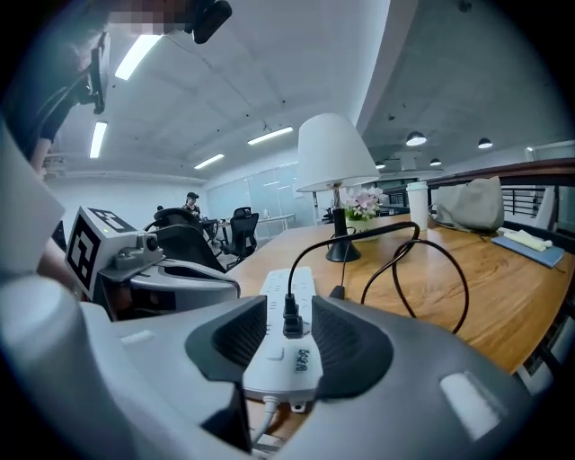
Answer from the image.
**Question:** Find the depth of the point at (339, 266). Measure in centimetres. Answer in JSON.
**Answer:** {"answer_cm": 31.1}

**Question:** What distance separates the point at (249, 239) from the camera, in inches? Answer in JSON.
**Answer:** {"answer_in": 83.0}

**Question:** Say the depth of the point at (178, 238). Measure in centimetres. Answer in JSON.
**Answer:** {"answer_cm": 38.3}

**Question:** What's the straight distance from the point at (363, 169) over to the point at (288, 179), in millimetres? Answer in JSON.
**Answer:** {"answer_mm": 4116}

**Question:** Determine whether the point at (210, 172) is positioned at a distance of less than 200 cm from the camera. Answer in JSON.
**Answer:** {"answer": false}

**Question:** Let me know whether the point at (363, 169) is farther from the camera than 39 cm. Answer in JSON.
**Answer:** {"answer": false}

